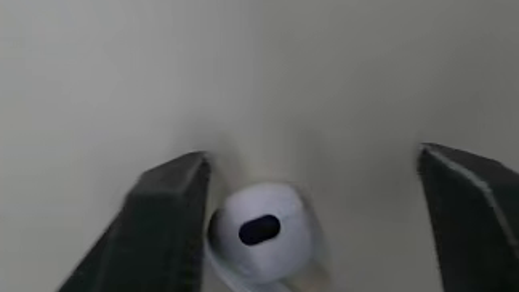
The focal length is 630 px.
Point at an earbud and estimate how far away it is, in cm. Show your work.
Pixel: (260, 231)
Edge pixels: (215, 270), (308, 262)
Apparent size = √((308 − 215)² + (270 − 262)²) = 93 px
Physical size ≈ 1.6 cm
Depth = focal length × physical size / apparent size = 630 × 1.6 / 93 = 10.8 cm
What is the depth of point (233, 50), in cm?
10.0
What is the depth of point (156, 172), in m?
0.084
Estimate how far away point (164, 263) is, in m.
0.068
